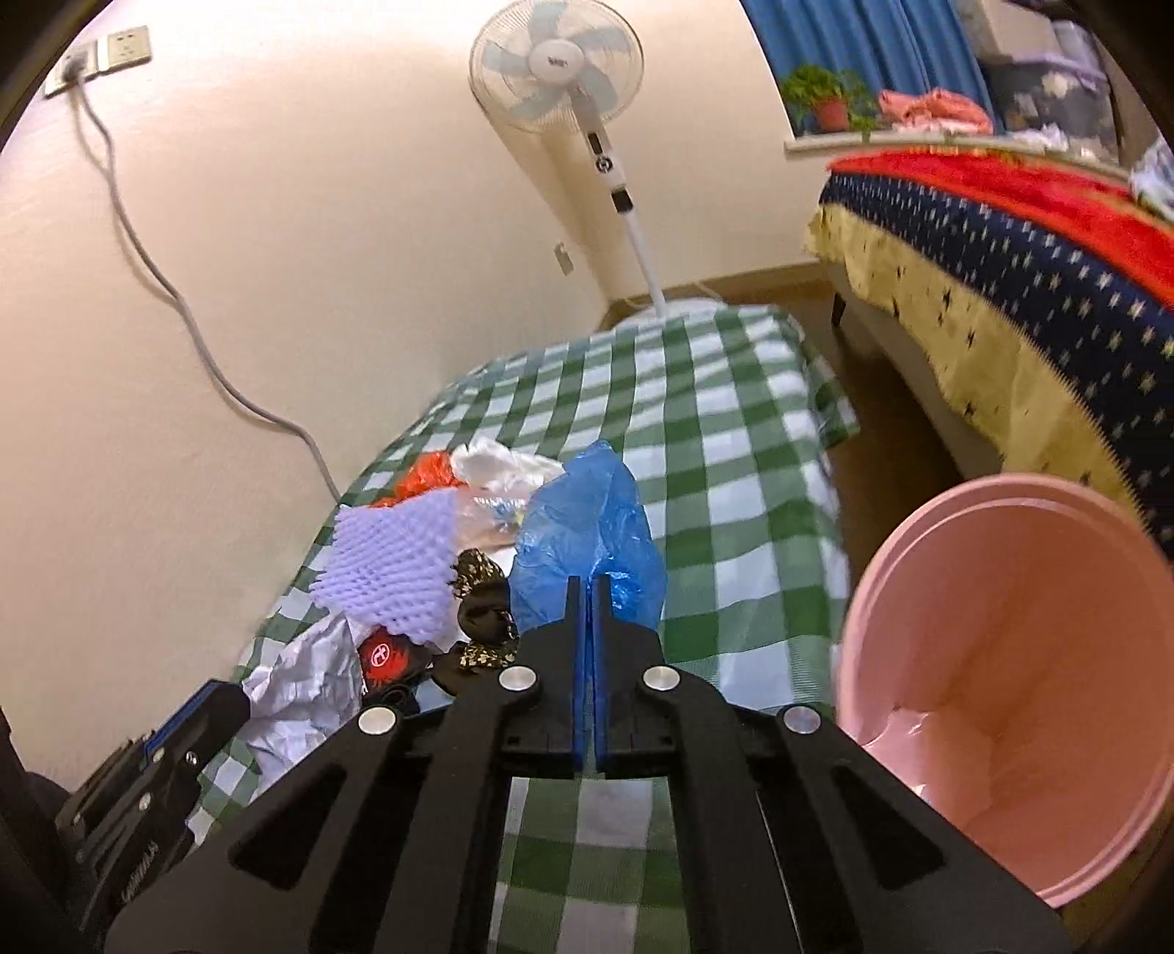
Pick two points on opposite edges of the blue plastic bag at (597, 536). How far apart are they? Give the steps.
Physical span ≈ 4.3 cm
Opposite edges: (518, 538), (651, 536)
Span in pixels = √((651 - 518)² + (538 - 536)²) = 133 px
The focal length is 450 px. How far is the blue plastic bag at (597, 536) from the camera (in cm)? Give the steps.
Depth = focal length × physical span / span in pixels = 450 × 4.3 / 133 = 14.5 cm
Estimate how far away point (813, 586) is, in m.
0.191
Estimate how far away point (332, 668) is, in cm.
17.8
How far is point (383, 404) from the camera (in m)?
0.548
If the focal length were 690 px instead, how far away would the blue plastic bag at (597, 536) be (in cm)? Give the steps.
Depth = focal length × physical span / span in pixels = 690 × 4.3 / 133 = 22.3 cm
